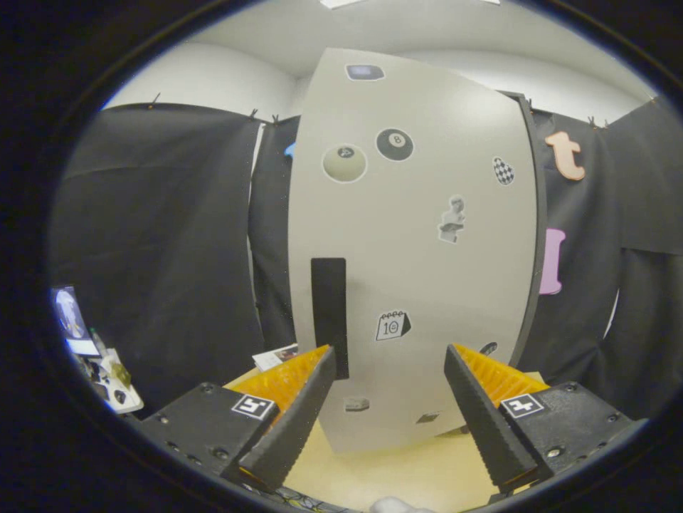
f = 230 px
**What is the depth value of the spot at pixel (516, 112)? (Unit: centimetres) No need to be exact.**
25 centimetres, roughly.

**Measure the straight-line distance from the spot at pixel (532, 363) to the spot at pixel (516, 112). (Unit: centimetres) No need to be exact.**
About 113 centimetres apart.

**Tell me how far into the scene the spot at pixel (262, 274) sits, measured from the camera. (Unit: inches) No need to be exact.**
46 inches, roughly.

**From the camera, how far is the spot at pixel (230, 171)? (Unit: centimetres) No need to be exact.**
About 106 centimetres.

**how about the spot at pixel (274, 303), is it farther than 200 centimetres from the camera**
no

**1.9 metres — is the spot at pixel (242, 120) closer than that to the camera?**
yes

